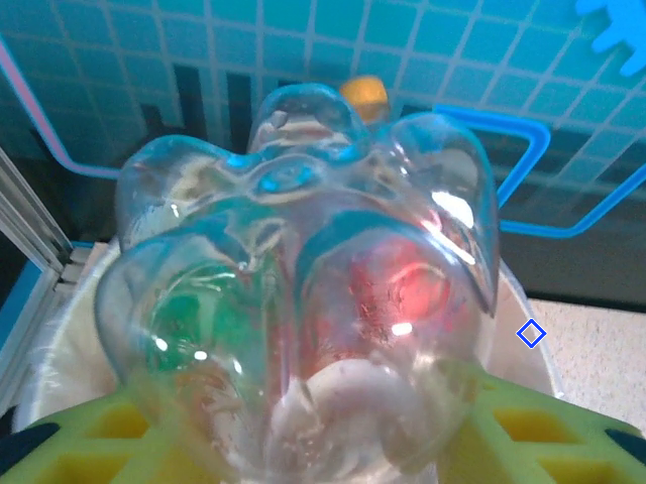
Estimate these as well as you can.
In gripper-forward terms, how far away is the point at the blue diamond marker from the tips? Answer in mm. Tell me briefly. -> Roughly 112 millimetres ahead of the tips.
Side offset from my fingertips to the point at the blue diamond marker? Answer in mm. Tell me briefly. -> 118 millimetres right, more or less.
